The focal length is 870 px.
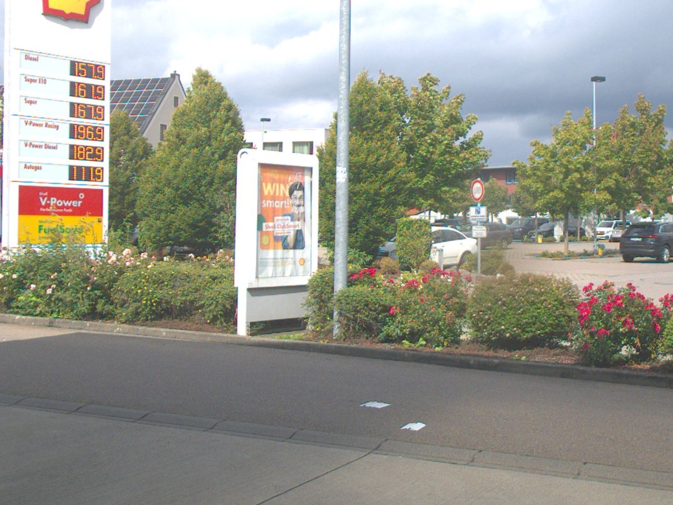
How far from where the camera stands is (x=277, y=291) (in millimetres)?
13453

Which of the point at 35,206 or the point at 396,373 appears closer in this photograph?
the point at 396,373

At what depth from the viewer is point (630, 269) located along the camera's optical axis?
98.5 ft

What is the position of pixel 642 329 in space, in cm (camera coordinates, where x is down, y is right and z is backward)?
(80, 329, -912)

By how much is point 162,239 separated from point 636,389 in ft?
88.9

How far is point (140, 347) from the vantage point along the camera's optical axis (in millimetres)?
11814

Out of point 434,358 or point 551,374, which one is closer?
point 551,374

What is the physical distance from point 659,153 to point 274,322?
31.9 metres

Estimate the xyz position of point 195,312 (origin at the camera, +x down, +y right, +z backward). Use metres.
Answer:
(0.91, -2.23, -13.95)

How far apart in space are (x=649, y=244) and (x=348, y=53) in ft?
83.8

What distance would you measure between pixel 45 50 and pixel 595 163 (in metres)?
27.6

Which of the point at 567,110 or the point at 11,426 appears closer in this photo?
the point at 11,426

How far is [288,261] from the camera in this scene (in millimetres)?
13621

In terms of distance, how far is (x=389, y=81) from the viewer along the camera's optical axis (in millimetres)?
31519

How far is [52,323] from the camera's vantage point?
47.2 feet

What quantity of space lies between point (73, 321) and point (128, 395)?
634cm

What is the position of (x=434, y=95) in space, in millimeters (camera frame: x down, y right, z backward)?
(-5741, 3769, -32967)

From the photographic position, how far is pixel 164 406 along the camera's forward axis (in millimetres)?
7893

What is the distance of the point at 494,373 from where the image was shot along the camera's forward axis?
9.42m

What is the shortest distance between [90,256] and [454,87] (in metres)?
20.3

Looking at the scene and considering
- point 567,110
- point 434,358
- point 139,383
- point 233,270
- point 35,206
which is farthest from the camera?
point 567,110

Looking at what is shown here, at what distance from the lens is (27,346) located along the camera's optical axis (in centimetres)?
1203

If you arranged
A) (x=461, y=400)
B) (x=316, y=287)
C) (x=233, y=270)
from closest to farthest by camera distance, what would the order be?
1. (x=461, y=400)
2. (x=316, y=287)
3. (x=233, y=270)
